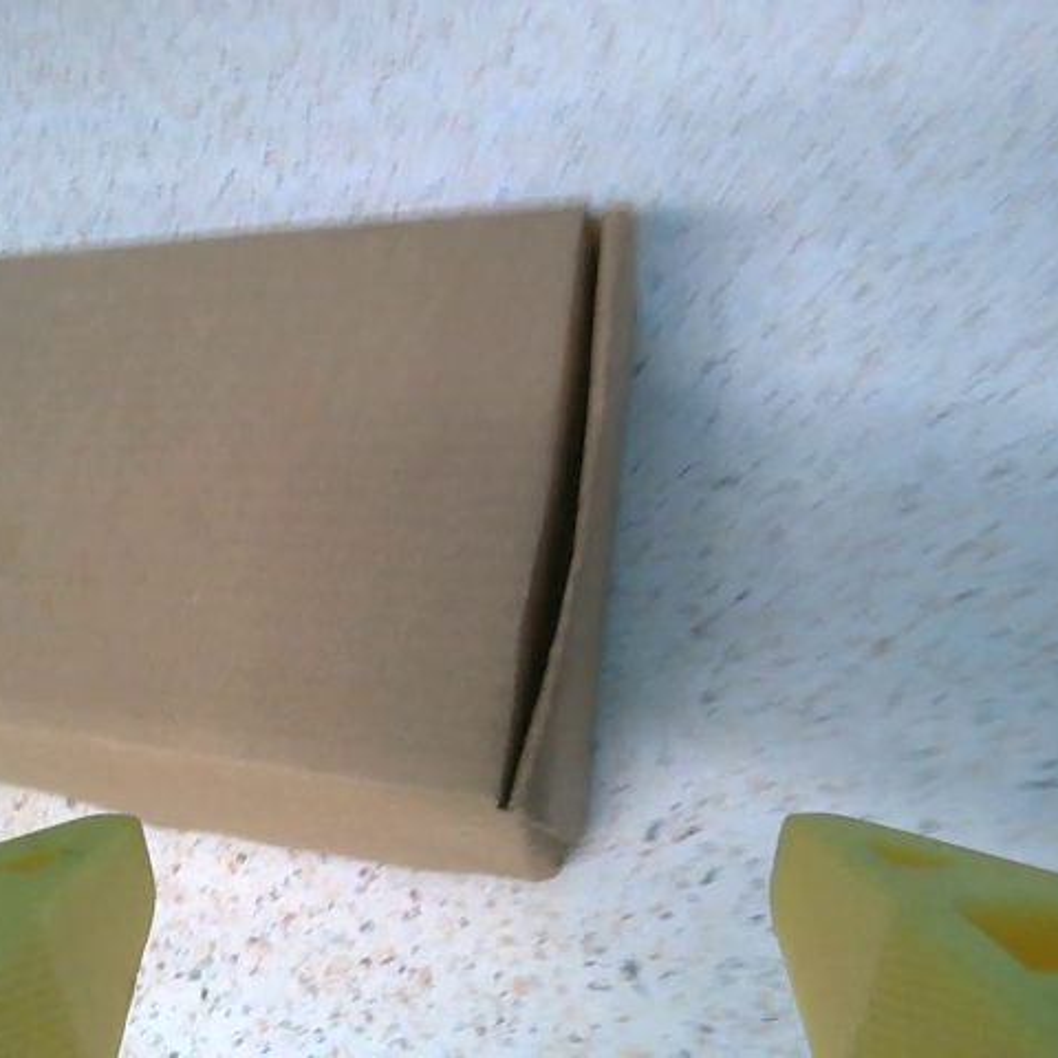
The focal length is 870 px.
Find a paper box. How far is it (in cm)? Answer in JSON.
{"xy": [201, 486], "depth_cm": 22.5}
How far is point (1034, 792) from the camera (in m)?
0.19
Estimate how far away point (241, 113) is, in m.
0.37
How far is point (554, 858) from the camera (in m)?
0.20
